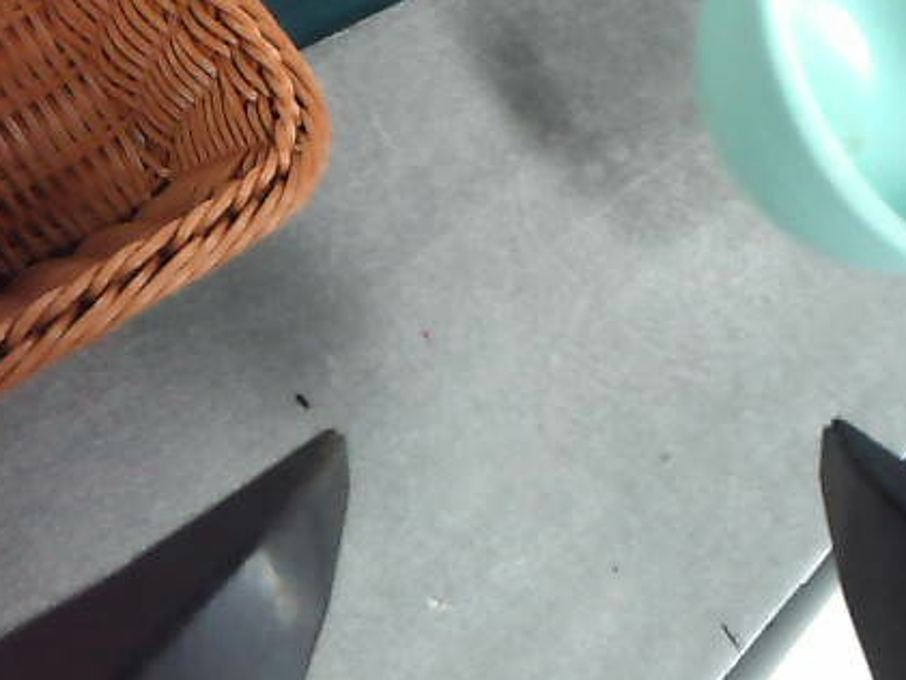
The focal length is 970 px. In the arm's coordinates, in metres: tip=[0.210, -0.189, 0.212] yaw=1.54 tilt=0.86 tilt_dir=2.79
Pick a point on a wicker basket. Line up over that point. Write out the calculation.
Wicker basket: at (149, 125)
Where the gripper would land: (371, 586)
Gap right in the picture: about -0.080 m
Gap up in the picture: about 0.125 m
Picture right, in the arm's axes = (cos(yaw), sin(yaw)) = (cos(1.54), sin(1.54)) = (0.031, 1.000)
Picture up, in the arm's axes = (-sin(yaw), cos(yaw)) = (-1.000, 0.031)
Move = gap right * picture right + gap up * picture up = -0.080 * (0.031, 1.000) + 0.125 * (-1.000, 0.031) = (-0.127, -0.076) m
New position = tip + move = (0.210, -0.189) + (-0.127, -0.076) = (0.083, -0.265) m
Distance to move = sqrt((-0.127)^2 + (-0.076)^2) = 0.148 m
Lined up to begin with (within 0.02 m)? 0.148 >= 0.02, so no
